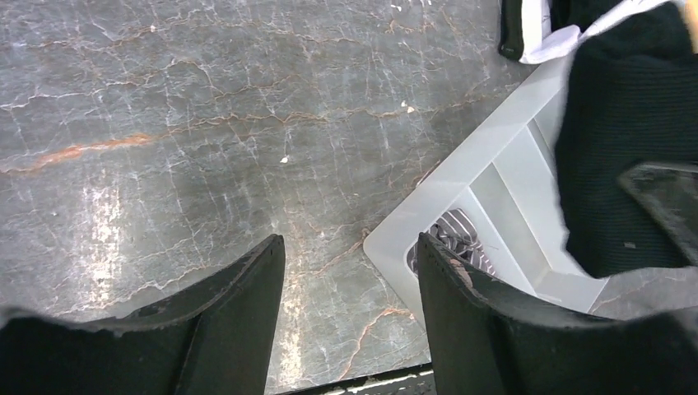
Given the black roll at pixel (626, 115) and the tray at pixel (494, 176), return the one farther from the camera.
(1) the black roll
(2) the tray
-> 2
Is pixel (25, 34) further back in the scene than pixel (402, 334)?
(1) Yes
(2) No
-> 2
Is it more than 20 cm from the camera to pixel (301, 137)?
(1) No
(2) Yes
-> 2
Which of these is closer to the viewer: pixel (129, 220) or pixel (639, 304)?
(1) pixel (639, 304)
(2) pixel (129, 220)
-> 2
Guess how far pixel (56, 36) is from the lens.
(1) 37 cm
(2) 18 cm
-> 2
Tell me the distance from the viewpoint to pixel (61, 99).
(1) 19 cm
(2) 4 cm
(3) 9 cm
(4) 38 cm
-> 1
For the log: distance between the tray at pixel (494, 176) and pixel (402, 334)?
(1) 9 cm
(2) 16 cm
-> 2
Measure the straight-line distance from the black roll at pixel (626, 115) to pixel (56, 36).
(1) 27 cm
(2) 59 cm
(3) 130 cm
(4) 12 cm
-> 1
